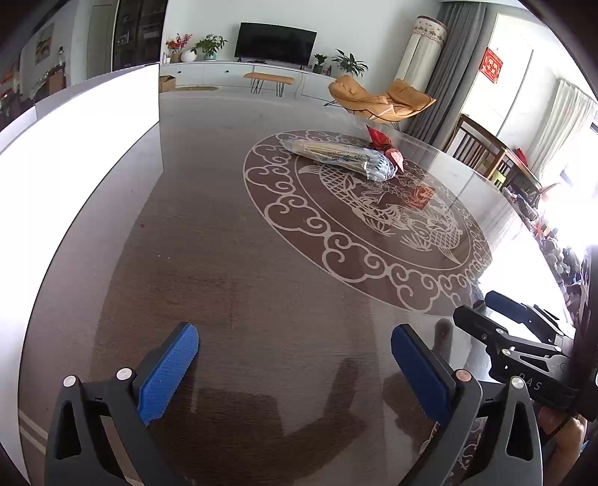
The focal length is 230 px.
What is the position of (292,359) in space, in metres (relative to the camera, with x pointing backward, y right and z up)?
(-0.118, 0.000, -0.055)

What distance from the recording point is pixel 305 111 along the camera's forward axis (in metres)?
0.401

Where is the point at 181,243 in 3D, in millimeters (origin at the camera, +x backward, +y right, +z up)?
(-150, -78, 11)

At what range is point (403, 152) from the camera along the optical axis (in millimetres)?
390

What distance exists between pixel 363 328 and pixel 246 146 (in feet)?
0.778

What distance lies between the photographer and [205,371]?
0.103 m

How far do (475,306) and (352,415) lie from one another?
0.569 ft

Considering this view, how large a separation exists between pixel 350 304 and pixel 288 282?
0.044 m

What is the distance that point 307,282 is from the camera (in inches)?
6.03

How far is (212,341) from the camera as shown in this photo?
0.113 m

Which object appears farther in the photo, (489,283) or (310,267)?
(489,283)

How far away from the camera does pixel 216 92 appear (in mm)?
410

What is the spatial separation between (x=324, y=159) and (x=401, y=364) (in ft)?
0.771

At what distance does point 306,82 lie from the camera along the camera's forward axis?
2061 mm

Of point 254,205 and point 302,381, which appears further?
point 254,205

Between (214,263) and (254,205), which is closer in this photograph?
(214,263)

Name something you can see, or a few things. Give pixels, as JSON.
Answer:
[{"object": "white container", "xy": [82, 150]}]

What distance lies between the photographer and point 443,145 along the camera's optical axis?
192.6cm
